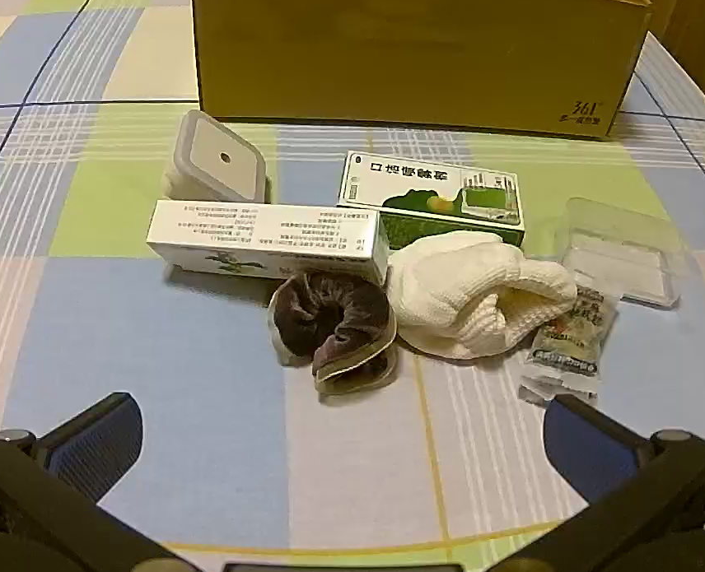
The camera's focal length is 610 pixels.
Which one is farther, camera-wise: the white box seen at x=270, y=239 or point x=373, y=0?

point x=373, y=0

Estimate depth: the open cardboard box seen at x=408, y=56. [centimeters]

around 41.3 centimeters

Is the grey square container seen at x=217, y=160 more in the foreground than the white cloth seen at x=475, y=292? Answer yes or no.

no

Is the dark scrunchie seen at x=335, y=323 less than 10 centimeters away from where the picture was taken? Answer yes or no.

no

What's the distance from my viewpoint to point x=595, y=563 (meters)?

around 0.063 meters

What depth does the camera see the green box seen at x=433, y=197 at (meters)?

around 0.369 meters

